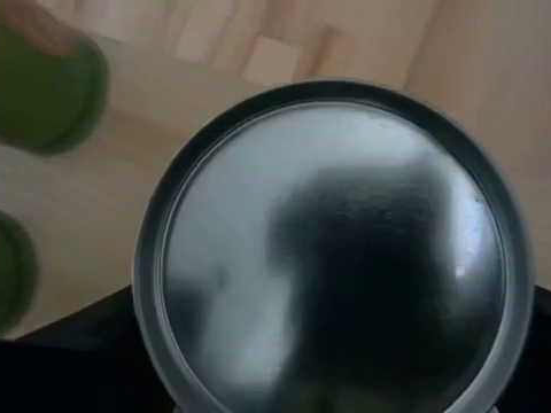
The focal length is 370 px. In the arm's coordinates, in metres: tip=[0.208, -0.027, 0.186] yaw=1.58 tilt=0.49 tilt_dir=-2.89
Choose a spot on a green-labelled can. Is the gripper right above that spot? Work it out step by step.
Green-labelled can: pixel (20, 72)
Where the gripper would land: (336, 274)
Gap right in the image ≈ -0.114 m
Gap up in the image ≈ 0.073 m
Image right, in the arm's axes = (cos(yaw), sin(yaw)) = (cos(1.58), sin(1.58)) = (-0.009, 1.000)
Image up, in the arm's axes = (-sin(yaw), cos(yaw)) = (-1.000, -0.009)
Move = gap right × image right + gap up × image up = -0.114 × (-0.009, 1.000) + 0.073 × (-1.000, -0.009) = (-0.072, -0.115) m
New position = tip + move = (0.208, -0.027) + (-0.072, -0.115) = (0.136, -0.142) m
Length of the move = √((-0.072)² + (-0.115)²) = 0.136 m
Lined up (within 0.02 m)? 0.136 ≥ 0.02, so no
